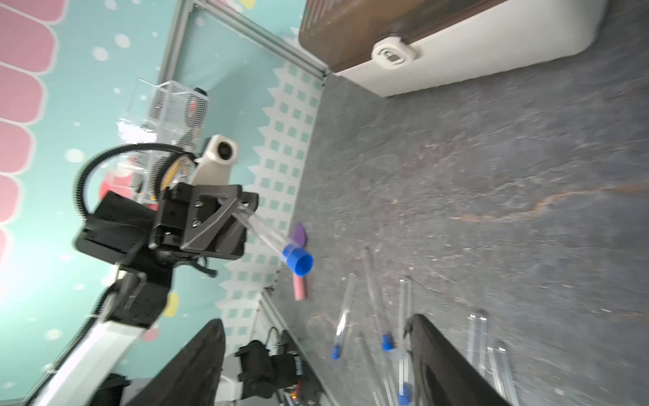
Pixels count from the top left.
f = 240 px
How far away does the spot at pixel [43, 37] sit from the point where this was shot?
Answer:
49.2 centimeters
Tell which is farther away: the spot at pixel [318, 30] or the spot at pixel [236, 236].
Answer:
The spot at pixel [318, 30]
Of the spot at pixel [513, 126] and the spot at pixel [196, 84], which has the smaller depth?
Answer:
The spot at pixel [513, 126]
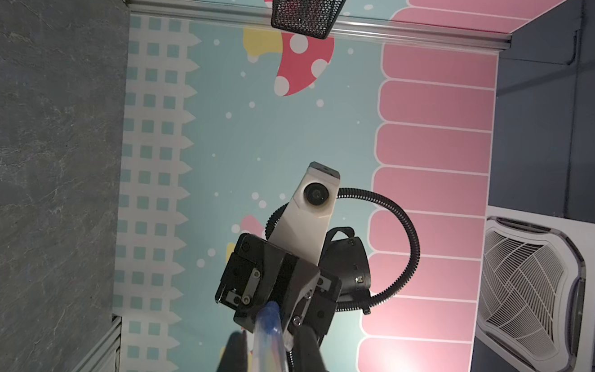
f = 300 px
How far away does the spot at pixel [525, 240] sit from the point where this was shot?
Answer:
212.7 centimeters
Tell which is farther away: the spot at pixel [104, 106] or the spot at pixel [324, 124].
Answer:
The spot at pixel [324, 124]
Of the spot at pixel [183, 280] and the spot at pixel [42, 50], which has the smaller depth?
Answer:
The spot at pixel [42, 50]
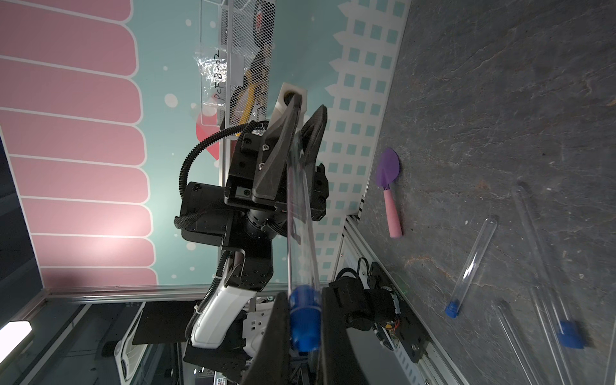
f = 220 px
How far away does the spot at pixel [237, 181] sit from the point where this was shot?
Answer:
21.2 centimeters
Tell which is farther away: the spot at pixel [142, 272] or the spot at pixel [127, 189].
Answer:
The spot at pixel [142, 272]
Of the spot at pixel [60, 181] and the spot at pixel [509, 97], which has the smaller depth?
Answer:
The spot at pixel [509, 97]
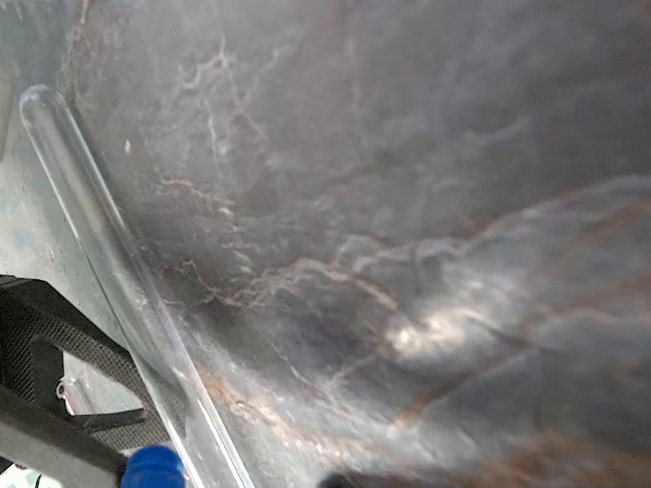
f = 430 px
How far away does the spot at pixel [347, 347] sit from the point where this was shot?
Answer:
7.8 centimeters
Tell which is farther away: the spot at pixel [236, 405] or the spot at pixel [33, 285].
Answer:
The spot at pixel [33, 285]
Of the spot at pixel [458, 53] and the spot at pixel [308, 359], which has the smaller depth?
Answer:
The spot at pixel [458, 53]
